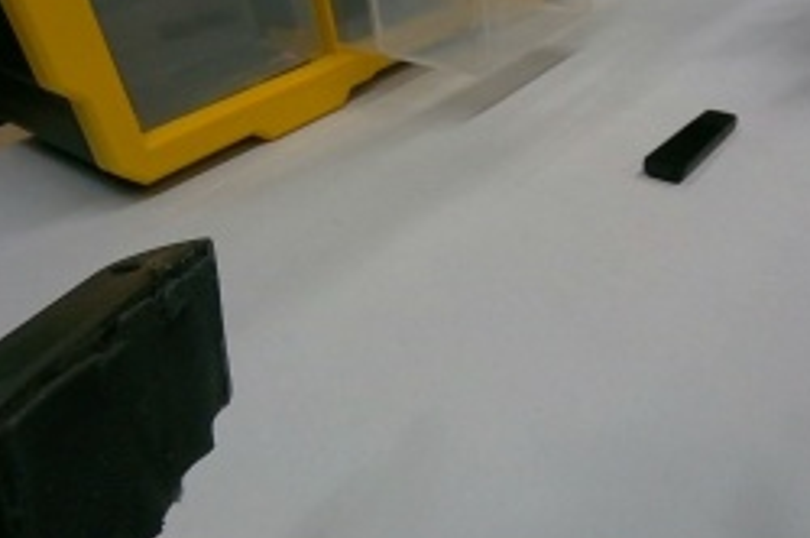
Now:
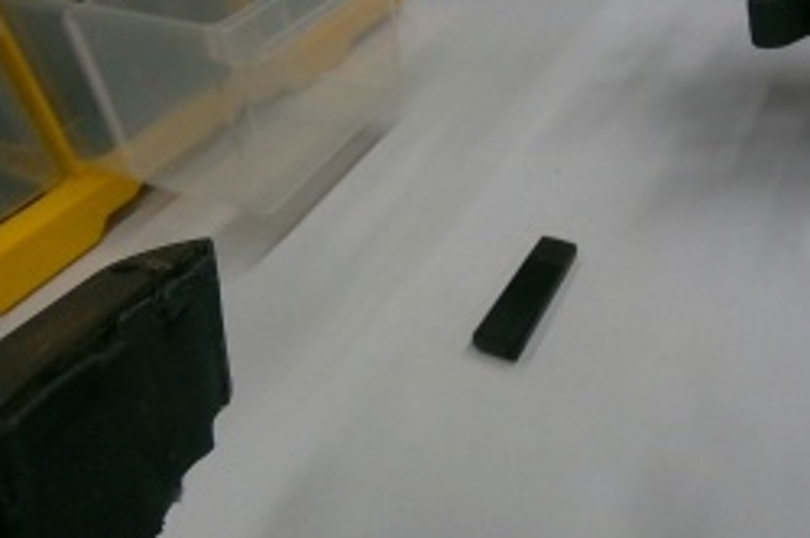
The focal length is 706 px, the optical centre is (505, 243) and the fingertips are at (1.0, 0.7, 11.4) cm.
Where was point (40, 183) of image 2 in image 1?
[307, 54]
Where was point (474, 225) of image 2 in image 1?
[648, 105]
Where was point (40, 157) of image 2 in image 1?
[310, 36]
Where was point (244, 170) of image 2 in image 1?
[477, 55]
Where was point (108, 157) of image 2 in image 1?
[361, 40]
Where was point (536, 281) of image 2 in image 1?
[700, 132]
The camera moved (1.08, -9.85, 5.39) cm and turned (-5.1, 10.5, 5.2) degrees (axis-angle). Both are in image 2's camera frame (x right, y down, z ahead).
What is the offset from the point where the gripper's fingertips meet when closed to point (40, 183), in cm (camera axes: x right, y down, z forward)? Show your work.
Match in image 1: (307, 54)
Lens distortion: small
Without the rotation = (307, 54) rotated by (5.1, -10.5, -5.2) degrees = (128, -5)
Parallax in y = -5 − 183 = -188 px
Pixels from centre = -5 − 243 = -248 px
Depth = (focal length × move down − pixels from centre × move ahead) ÷ parallax = (706 × (-9.85) − (-248) × 5.39) ÷ (-188) = (-6954.1 − (-1336.72)) ÷ (-188) = -5617.38 ÷ (-188) = 29.9 cm
Right of the camera ≈ -19.9 cm
Down from the camera ≈ -2.6 cm
Offset = (right, down, depth) − fingertips = (-19.9, -2.6, 29.9) − (1.0, 0.7, 11.4) = (-20.9, -3.3, 18.5) cm
If I closed now, would that point be between the fingertips? no
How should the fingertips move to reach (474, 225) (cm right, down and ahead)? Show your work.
Match in image 1: (648, 105)
Lens distortion: small
Without the rotation = (648, 105) rotated by (5.1, -10.5, -5.2) degrees = (503, 35)
Parallax in y = 35 − 225 = -190 px
Pixels from centre = 35 − 243 = -208 px
Depth = (focal length × move down − pixels from centre × move ahead) ÷ parallax = (706 × (-9.85) − (-208) × 5.39) ÷ (-190) = (-6954.1 − (-1121.12)) ÷ (-190) = -5832.98 ÷ (-190) = 30.7 cm
Right of the camera = (x − centre x) × depth ÷ focal length = (474 − 505) × 30.7 ÷ 706 = -1.3 cm
Down from the camera = (y − centre y) × depth ÷ focal length = (225 − 243) × 30.7 ÷ 706 = -0.8 cm
Offset = (right, down, depth) − fingertips = (-1.3, -0.8, 30.7) − (1.0, 0.7, 11.4) = (-2.3, -1.5, 19.3) cm
If I closed now, would that point be between the fingertips? no
